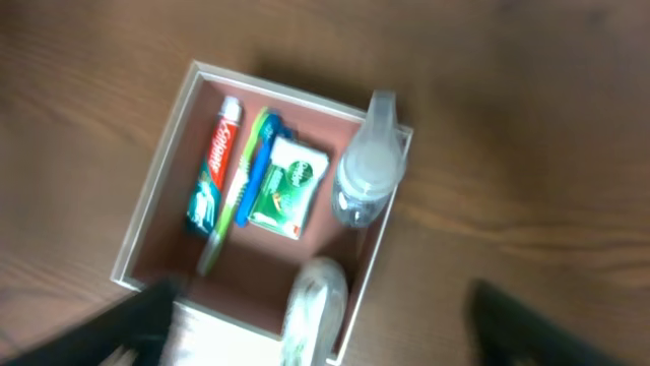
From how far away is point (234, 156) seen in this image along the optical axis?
1.189 feet

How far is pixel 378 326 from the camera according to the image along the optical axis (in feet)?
1.111

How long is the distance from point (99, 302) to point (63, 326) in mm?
47

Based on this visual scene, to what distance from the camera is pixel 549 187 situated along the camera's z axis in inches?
13.50

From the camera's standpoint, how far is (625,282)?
1.081ft

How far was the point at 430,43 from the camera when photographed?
366mm

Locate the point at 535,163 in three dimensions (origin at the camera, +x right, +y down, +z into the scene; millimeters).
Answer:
(226, -19, 346)

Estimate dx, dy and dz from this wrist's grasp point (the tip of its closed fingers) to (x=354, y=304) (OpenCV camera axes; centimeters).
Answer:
(2.6, 6.0, 16.0)

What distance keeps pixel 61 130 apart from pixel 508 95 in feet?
1.660

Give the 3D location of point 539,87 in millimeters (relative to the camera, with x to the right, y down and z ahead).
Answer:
(236, -101, 354)

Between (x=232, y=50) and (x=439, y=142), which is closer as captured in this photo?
(x=439, y=142)

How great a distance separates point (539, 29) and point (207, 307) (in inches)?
17.39

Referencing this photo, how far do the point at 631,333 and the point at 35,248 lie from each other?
634 millimetres

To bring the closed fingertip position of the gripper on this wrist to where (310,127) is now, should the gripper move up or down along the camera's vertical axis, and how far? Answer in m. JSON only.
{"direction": "up", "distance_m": 0.092}

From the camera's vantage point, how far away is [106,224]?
364 mm

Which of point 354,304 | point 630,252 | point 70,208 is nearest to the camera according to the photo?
point 354,304

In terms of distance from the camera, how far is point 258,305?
0.330 m

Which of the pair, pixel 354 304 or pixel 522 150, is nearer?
pixel 354 304

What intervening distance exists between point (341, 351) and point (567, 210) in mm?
274

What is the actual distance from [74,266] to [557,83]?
565 mm

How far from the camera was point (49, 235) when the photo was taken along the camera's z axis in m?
0.367

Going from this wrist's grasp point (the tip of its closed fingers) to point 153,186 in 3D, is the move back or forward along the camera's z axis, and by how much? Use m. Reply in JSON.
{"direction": "forward", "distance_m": 0.176}

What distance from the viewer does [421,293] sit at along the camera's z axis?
33.9 cm

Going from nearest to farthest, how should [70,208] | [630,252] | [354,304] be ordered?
1. [354,304]
2. [630,252]
3. [70,208]

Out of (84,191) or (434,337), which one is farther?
(84,191)

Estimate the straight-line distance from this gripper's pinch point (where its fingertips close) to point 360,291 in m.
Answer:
0.170

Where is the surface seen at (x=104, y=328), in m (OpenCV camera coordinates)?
(-0.044, 0.030, 0.065)
